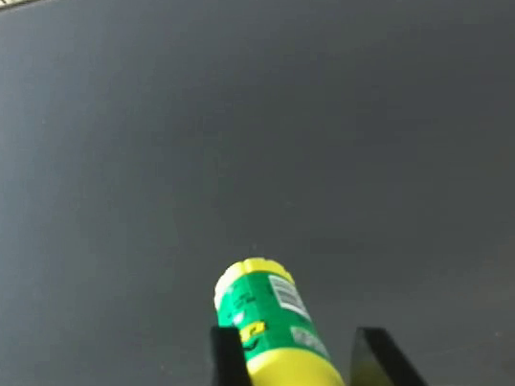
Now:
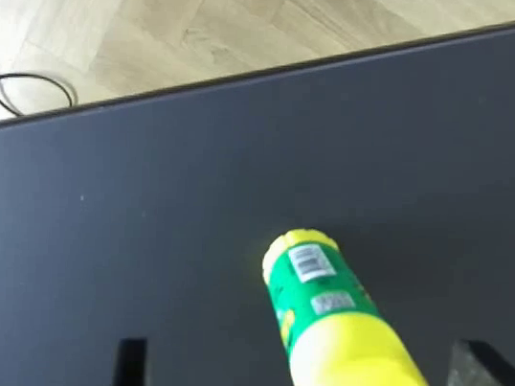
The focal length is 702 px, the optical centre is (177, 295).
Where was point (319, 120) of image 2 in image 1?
[206, 17]
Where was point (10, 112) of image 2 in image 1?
out of view
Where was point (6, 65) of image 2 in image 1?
out of view
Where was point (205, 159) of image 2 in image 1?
[97, 64]
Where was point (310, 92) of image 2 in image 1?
out of view
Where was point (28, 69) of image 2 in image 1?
out of view
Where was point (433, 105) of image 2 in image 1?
out of view
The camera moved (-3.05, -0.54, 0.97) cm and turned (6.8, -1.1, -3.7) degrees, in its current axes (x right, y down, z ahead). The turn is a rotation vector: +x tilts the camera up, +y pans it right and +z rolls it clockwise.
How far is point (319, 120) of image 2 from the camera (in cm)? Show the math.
Same point in image 1: (206, 17)
Lens distortion: small
Without the rotation = (206, 17) rotated by (-6.8, 1.1, 3.7) degrees = (233, 112)
Shift in x = 233 − 319 = -86 px
Pixels from centre = 233 − 177 = 56 px
Depth = (focal length × move right − pixels from centre × move ahead) ÷ shift = (702 × (-3.05) − 56 × 0.97) ÷ (-86) = (-2141.1 − 54.32) ÷ (-86) = -2195.42 ÷ (-86) = 25.5 cm
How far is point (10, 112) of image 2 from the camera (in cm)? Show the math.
Same point in image 1: out of view, so can't triangulate
Estimated depth ≈ 95.7 cm
